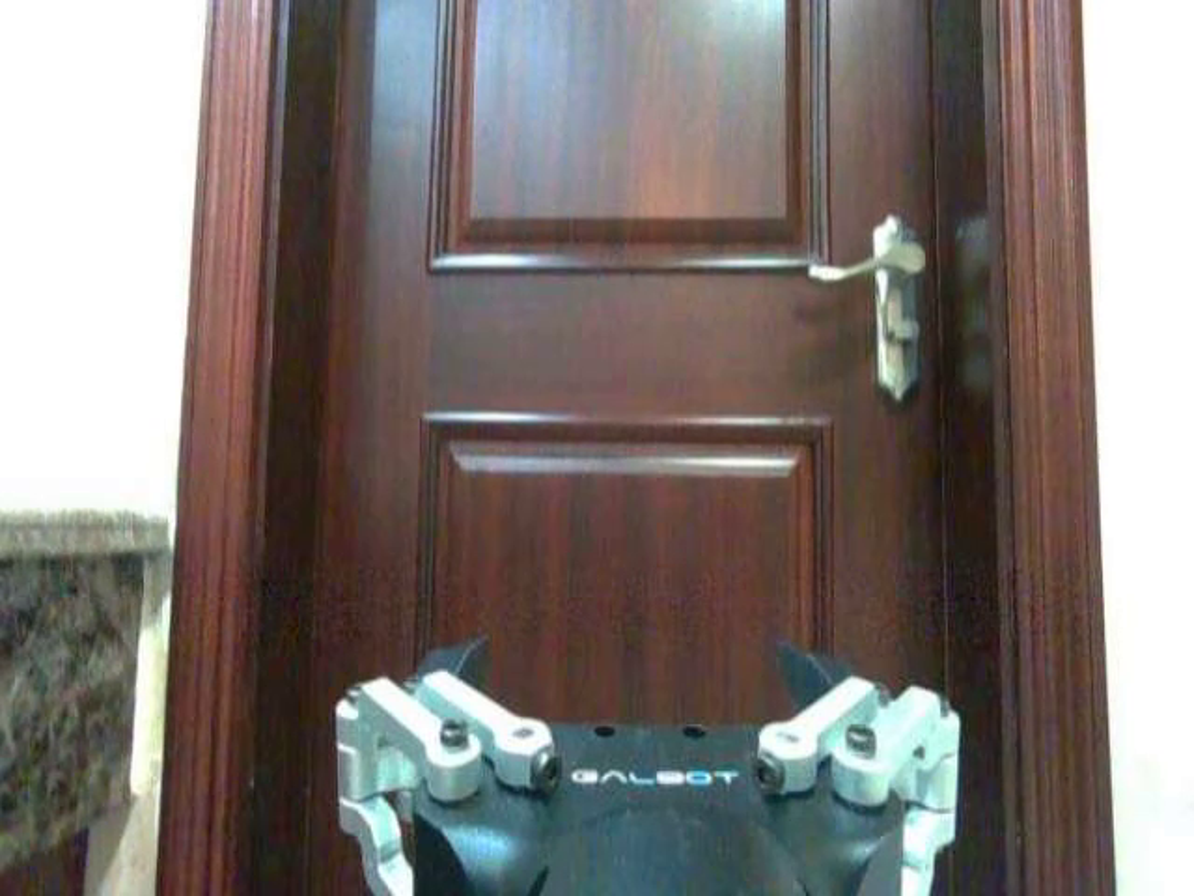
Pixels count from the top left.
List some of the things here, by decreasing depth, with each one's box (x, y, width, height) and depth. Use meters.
- brown wooden door: [295, 0, 649, 892]; 0.647 m
- stone countertop: [0, 511, 170, 49]; 0.411 m

